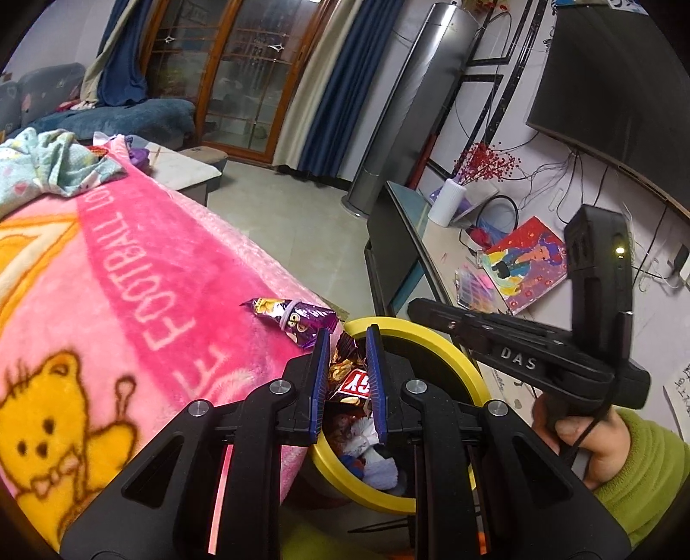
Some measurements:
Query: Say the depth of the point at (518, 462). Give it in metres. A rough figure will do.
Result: 0.04 metres
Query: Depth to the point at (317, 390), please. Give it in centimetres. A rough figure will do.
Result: 8 centimetres
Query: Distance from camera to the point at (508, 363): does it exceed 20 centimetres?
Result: Nope
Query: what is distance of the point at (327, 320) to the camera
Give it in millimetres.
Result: 219 millimetres
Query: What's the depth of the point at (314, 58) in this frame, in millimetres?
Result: 1405 millimetres
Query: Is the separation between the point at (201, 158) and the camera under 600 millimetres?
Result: Nope
